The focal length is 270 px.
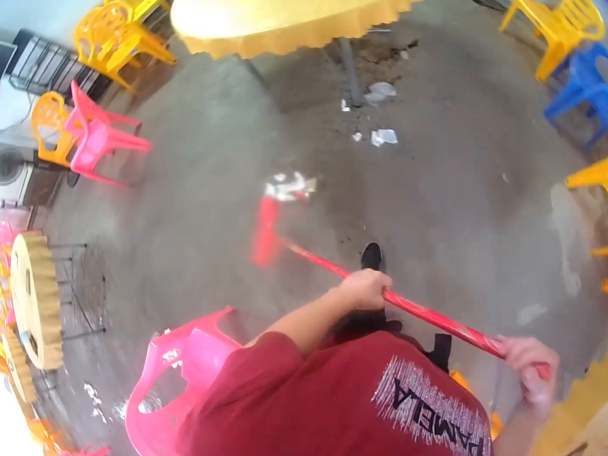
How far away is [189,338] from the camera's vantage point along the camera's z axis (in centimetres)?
98.7

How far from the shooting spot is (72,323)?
1.759 m

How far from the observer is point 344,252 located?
52.73 inches

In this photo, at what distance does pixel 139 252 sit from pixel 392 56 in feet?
6.738

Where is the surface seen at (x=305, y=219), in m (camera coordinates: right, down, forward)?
(0.006, -0.045, 1.352)

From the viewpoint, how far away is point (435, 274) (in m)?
1.208

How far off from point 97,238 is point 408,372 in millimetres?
2356

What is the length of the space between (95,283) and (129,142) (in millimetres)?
1227

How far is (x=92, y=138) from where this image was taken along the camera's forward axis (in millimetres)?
1188

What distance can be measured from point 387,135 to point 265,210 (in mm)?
734

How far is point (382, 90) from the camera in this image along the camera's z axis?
1.218 m

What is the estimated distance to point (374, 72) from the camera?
121.7 cm

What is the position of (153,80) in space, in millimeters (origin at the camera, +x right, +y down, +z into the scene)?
(-1119, -1173, 1586)

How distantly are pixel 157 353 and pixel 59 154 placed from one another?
190.4 cm

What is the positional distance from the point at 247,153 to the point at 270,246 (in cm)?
54.3

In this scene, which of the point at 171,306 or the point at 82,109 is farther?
the point at 171,306

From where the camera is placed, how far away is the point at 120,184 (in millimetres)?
1645

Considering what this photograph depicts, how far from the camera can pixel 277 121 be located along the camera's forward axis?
138.3cm

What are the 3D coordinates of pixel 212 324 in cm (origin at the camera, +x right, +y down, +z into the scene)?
(-39.9, 41.9, 106.9)
